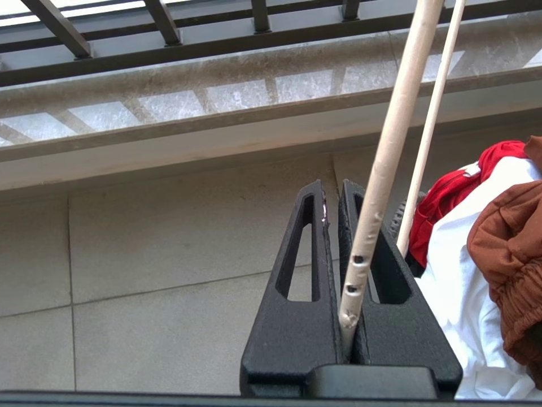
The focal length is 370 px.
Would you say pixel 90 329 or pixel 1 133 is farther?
pixel 90 329

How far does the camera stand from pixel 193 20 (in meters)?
0.539

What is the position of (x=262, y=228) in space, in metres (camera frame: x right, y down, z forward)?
(-0.016, 0.052, 0.802)

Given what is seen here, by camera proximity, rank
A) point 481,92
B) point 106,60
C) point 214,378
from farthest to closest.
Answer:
point 214,378 → point 481,92 → point 106,60

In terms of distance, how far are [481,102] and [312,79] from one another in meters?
0.360

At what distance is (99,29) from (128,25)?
4.2 centimetres

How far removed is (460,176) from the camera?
434mm

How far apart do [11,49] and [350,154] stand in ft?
2.021

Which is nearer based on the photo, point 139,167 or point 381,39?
point 381,39

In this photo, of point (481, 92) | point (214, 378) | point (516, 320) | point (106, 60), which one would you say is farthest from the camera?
point (214, 378)

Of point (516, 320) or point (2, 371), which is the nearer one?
point (516, 320)

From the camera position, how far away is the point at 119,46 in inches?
21.03

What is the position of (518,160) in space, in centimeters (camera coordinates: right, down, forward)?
(27.0, -4.7, 38.2)

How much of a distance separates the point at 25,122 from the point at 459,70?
67.3 cm

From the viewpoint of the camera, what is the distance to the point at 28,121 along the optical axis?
58.9 cm

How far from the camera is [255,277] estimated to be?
0.783 m

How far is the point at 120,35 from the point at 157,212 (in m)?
0.386

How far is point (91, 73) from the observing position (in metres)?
0.558

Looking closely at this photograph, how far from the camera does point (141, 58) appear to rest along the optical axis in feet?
1.778

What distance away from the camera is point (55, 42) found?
54.2 cm

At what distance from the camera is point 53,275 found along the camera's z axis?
2.674 ft

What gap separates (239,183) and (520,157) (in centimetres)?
55.6

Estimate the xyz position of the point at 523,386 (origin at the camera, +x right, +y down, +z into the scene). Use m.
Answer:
(0.275, 0.200, 0.377)
